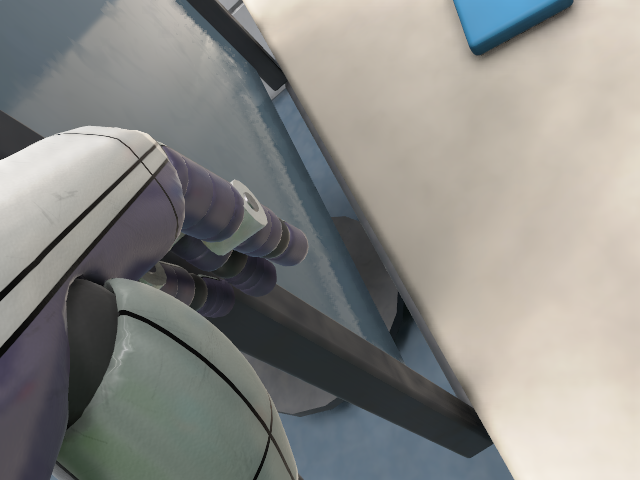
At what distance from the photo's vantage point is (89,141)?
10.9cm

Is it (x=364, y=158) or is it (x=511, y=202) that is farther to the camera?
(x=364, y=158)

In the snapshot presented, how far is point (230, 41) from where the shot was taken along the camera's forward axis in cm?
76.7

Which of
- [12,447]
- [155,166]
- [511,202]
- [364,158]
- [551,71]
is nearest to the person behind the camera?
[12,447]

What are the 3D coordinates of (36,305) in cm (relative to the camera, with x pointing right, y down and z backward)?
(-3.3, 0.8, -7.0)

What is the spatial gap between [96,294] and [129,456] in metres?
0.022

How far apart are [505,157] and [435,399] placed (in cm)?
20.0

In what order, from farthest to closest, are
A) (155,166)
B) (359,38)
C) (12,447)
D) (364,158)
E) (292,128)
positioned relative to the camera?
(292,128)
(359,38)
(364,158)
(155,166)
(12,447)

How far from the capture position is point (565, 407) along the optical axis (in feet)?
1.195

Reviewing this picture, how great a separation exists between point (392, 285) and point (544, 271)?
969 millimetres

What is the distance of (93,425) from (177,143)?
0.300 meters

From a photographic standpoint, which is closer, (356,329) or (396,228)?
(356,329)

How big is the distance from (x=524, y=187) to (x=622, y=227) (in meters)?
0.078

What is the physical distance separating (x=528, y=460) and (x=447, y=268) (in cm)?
14.8

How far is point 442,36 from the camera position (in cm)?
57.5

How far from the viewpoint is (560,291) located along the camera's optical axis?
15.67 inches

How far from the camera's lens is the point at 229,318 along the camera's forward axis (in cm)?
25.5

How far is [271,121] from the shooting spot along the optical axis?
637 millimetres

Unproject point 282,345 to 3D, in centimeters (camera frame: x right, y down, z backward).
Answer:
(-1.8, 4.9, -28.1)

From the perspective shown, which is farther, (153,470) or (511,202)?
(511,202)

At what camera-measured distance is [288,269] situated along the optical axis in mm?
377

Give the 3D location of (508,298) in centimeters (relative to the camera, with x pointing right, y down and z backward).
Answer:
(13.0, 4.1, -41.7)

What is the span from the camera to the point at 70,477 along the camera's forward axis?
8.0 centimetres
